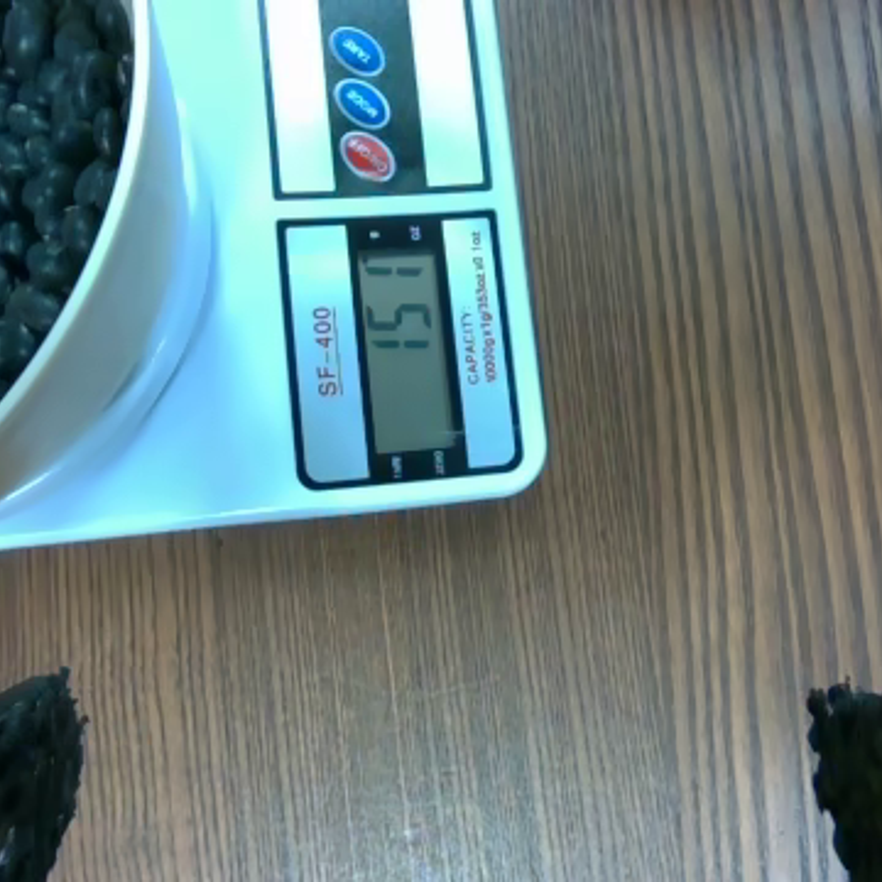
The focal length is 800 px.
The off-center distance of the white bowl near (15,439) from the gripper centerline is 6.8 centimetres left.
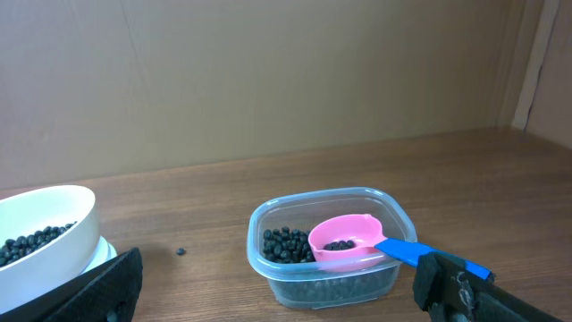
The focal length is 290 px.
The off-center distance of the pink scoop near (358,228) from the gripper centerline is 8.2 centimetres right.
